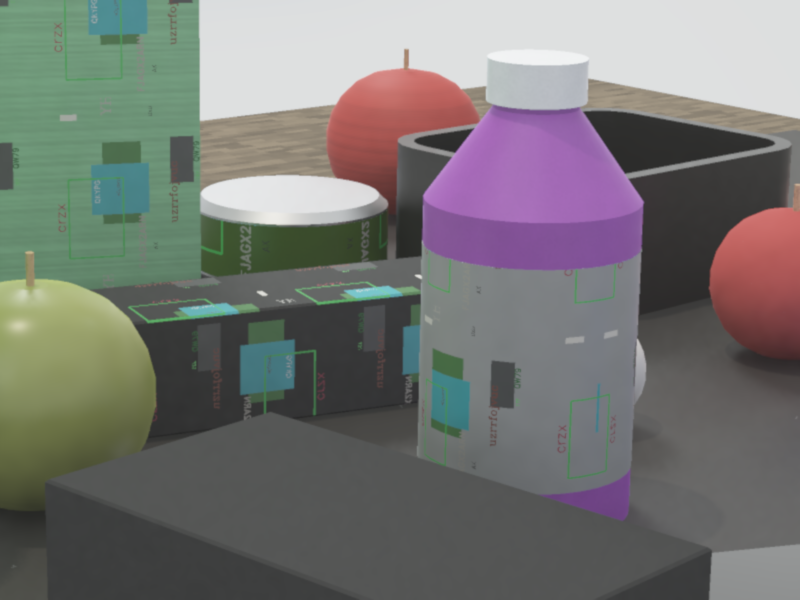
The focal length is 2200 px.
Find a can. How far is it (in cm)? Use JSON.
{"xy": [290, 224], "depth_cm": 91.5}
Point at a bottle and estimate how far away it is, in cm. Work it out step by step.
Location: (532, 294)
Edge pixels: (421, 278), (639, 287)
Span in pixels = sqrt((639 - 421)^2 + (287 - 278)^2) = 218 px
Real span: about 6.5 cm
Depth = focal length * real span / span in pixels = 2200 * 6.5 / 218 = 65.6 cm
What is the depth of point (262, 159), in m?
5.734
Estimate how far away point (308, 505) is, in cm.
56.7
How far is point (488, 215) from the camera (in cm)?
63.3
